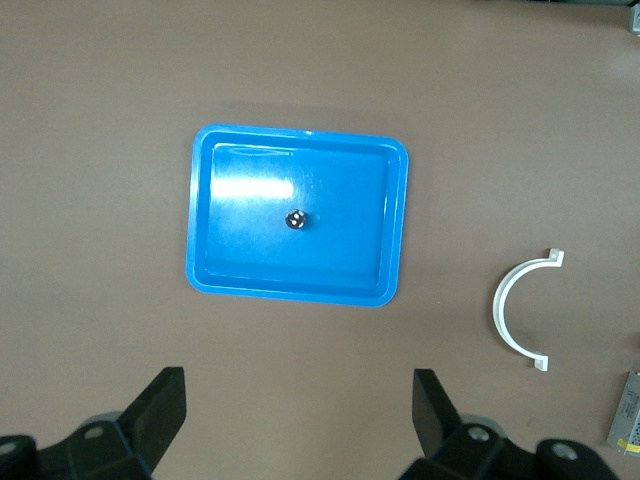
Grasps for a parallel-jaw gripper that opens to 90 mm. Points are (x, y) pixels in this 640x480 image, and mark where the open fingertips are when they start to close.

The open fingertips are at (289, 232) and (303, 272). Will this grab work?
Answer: No

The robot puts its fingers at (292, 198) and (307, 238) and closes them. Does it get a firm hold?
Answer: Yes

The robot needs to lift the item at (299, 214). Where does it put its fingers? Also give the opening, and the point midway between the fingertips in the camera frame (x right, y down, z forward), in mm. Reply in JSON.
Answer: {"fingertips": [[295, 203], [298, 234]], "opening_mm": 48, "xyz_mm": [-41, -40, 610]}

